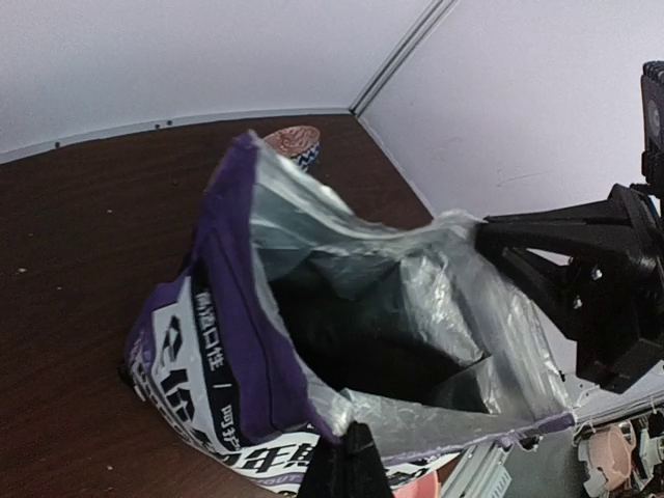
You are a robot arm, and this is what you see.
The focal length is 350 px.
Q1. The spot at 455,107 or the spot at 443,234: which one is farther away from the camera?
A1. The spot at 455,107

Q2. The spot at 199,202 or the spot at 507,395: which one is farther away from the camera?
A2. The spot at 199,202

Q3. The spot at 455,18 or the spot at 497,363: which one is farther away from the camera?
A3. The spot at 455,18

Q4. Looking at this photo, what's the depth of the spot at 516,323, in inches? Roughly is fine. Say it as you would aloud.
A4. Six inches

